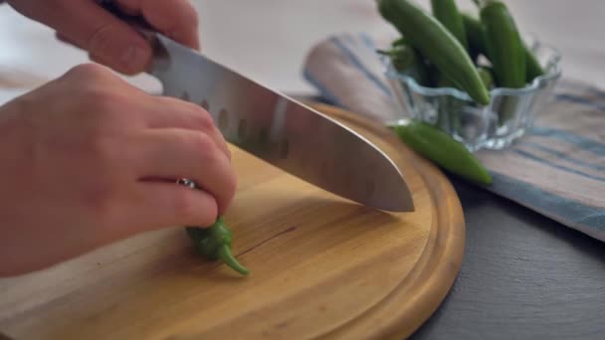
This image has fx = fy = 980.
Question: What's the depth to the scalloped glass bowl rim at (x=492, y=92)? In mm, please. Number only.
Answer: 640

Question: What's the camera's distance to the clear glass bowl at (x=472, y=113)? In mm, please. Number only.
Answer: 657

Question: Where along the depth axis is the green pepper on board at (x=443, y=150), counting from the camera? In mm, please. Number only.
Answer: 622

